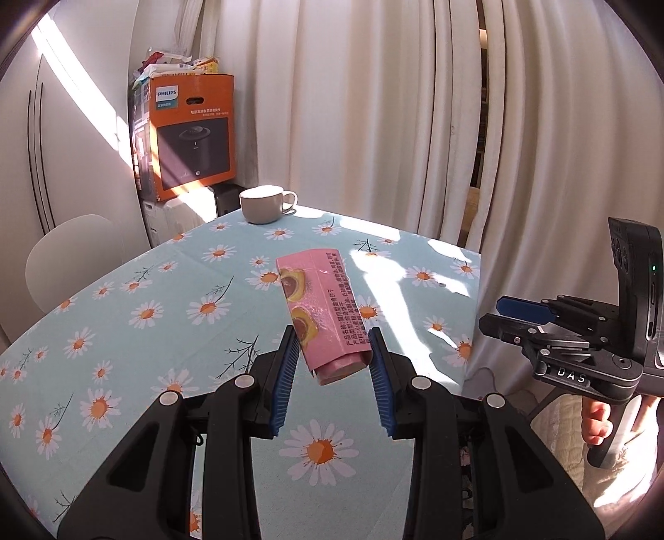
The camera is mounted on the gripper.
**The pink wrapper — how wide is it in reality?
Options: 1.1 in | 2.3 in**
1.1 in

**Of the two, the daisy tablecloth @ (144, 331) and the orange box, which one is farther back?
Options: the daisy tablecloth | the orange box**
the orange box

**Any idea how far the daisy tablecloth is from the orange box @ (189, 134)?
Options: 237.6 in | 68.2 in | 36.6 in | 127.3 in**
36.6 in

